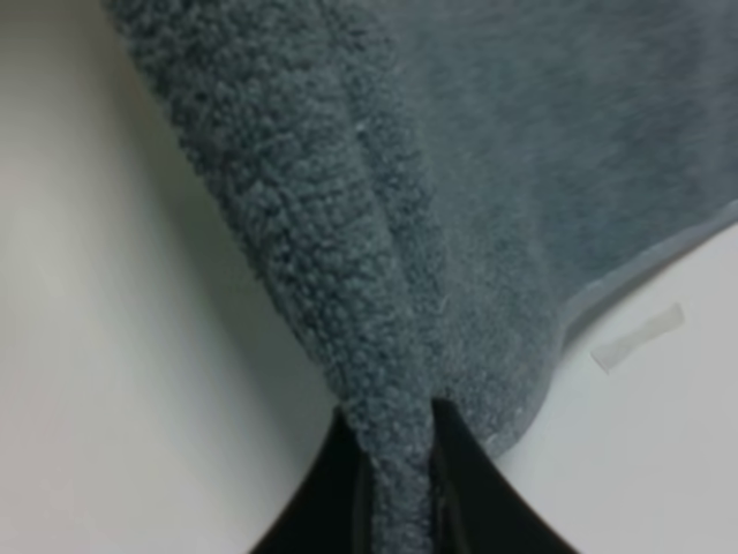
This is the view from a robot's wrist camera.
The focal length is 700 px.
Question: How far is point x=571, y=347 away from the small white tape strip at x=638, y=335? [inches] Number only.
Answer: 1.1

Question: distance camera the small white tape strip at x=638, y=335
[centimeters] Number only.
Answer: 27.5

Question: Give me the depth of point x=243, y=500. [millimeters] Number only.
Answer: 245

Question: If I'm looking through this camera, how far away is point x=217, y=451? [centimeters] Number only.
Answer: 24.3

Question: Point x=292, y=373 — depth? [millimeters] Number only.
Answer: 243

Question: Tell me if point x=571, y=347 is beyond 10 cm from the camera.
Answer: yes

